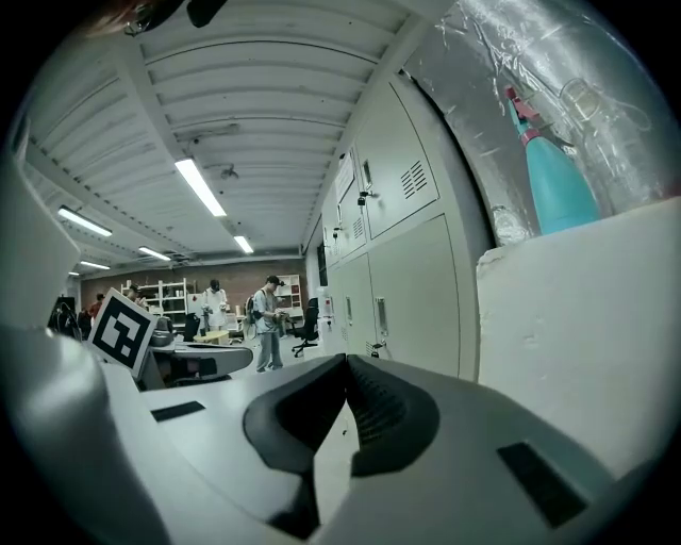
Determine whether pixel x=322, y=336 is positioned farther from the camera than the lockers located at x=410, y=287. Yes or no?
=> yes
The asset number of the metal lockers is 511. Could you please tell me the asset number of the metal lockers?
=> It is 511.
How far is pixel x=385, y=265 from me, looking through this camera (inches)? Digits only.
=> 16.8
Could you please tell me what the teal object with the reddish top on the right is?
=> It appears to be a spray bottle.
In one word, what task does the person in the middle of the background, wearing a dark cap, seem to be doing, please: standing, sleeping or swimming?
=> Standing
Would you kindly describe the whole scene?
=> A gripper with dark fingertips points into a large room with a white ribbed ceiling and bright strip lights. Tall pale metal lockers stand on the right, next to a teal bottle on a white surface. Several people, shelves and an office chair can be seen in the background.
